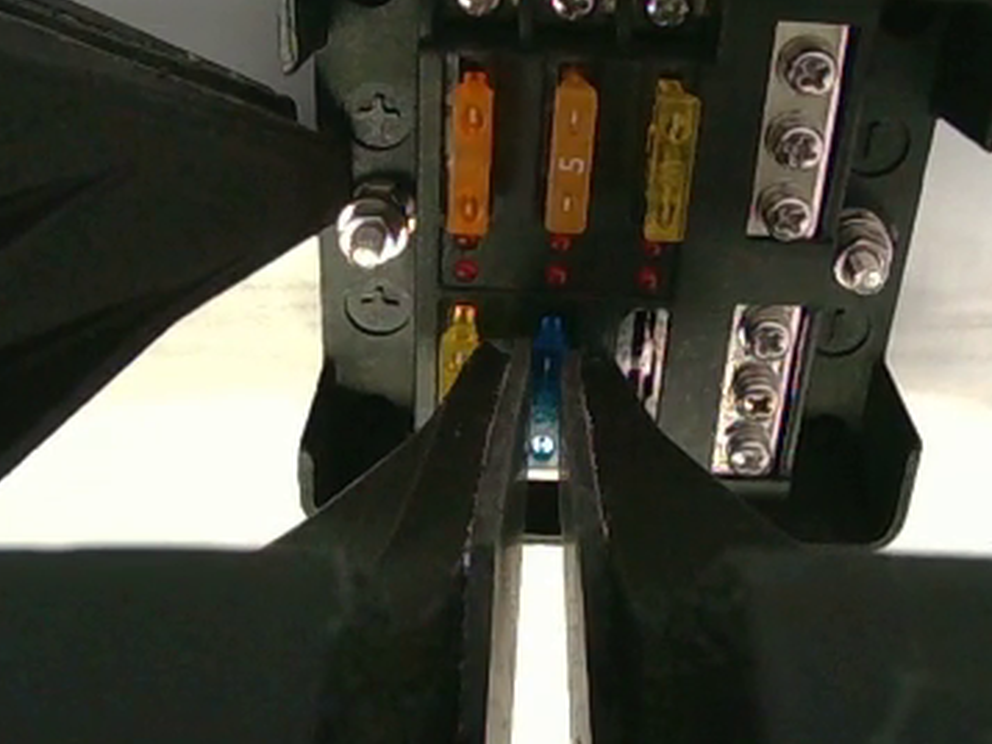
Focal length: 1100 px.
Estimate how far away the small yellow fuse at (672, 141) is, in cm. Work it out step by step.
True span: about 2.1 cm
Edge pixels: (659, 239), (680, 82)
Span in pixels = sqrt((680 - 659)^2 + (239 - 82)^2) = 158 px
Distance = focal length * true span / span in pixels = 1100 * 2.1 / 158 = 14.6 cm
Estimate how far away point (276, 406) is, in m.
0.20
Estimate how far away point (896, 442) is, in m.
0.16
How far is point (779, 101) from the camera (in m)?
0.14
